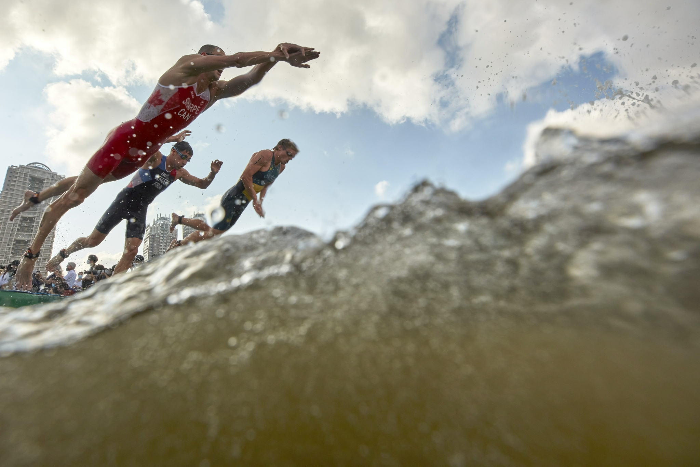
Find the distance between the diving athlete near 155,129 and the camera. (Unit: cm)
212.6 cm from the camera.
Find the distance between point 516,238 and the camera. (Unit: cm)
120.4 cm from the camera.
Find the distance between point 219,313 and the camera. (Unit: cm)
121.4 cm from the camera.
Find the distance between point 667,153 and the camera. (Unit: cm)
111.2 cm from the camera.
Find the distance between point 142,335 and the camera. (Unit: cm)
120.9 cm from the camera.
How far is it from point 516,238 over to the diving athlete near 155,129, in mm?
Somewhere around 2001 mm.
